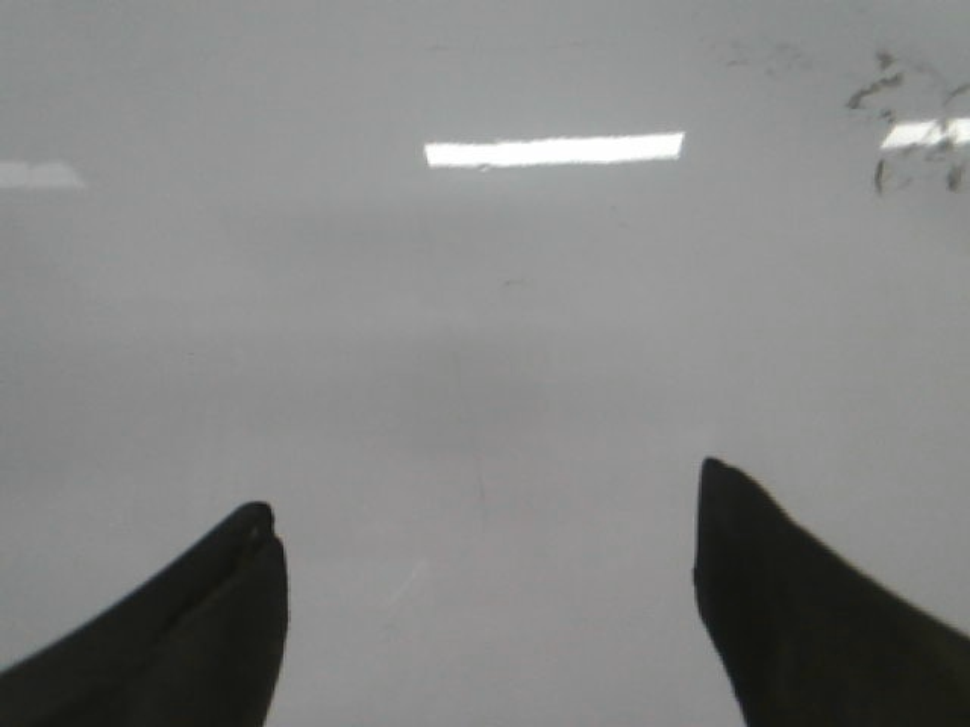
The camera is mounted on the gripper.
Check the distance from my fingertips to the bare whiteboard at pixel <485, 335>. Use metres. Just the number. 0.221
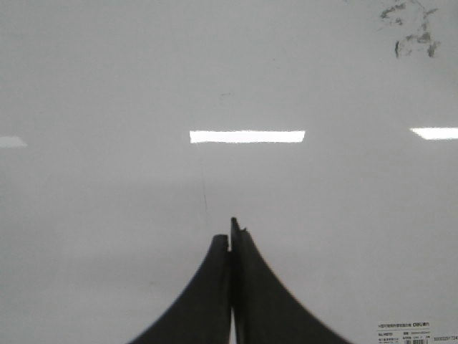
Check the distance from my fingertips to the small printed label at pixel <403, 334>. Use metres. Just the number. 0.318
